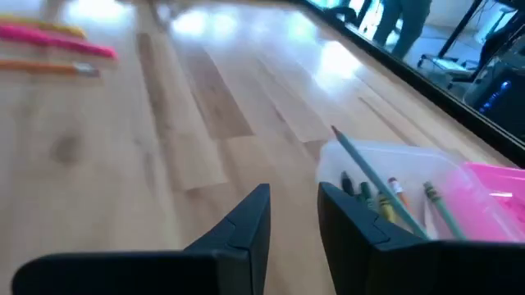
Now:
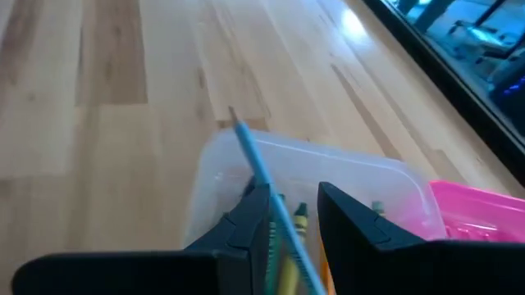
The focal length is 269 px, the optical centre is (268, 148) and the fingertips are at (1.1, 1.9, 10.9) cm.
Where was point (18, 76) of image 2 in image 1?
[169, 124]
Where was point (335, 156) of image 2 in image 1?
[409, 152]
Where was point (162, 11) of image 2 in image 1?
[233, 71]
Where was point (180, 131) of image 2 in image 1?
[282, 151]
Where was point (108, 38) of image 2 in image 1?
[209, 94]
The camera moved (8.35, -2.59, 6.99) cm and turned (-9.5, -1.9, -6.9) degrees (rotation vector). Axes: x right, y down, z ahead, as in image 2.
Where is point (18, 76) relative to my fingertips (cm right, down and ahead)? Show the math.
Match in image 1: (169, 124)
Lens distortion: small
Without the rotation = (169, 124) rotated by (9.5, 1.9, 6.9) degrees = (182, 67)
Disparity in x = 182 - 18 = 164 px
Pixels from centre = 182 - 268 = -86 px
Depth = (focal length × move right - pixels from centre × move ahead) / disparity = (269 × 8.35 - (-86) × 6.99) / 164 = (2246.15 - (-601.14)) / 164 = 2847.29 / 164 = 17.4 cm
Right of the camera ≈ -16.4 cm
Down from the camera ≈ -4.7 cm
From the fingertips = (right, down, depth) - fingertips = (-16.4, -4.7, 17.4) - (1.1, 1.9, 10.9) = (-17.5, -6.6, 6.5) cm
If I closed now, would that point be between the fingertips? no
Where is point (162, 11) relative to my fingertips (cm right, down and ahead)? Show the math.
Match in image 1: (233, 71)
Lens distortion: small
Without the rotation = (233, 71) rotated by (9.5, 1.9, 6.9) degrees = (253, 17)
Disparity in x = 253 - 162 = 91 px
Pixels from centre = 253 - 268 = -15 px
Depth = (focal length × move right - pixels from centre × move ahead) / disparity = (269 × 8.35 - (-15) × 6.99) / 91 = (2246.15 - (-104.85)) / 91 = 2351 / 91 = 25.8 cm
Right of the camera ≈ -10.4 cm
Down from the camera ≈ -13.3 cm
From the fingertips = (right, down, depth) - fingertips = (-10.4, -13.3, 25.8) - (1.1, 1.9, 10.9) = (-11.5, -15.2, 14.9) cm
If I closed now, would that point be between the fingertips? no
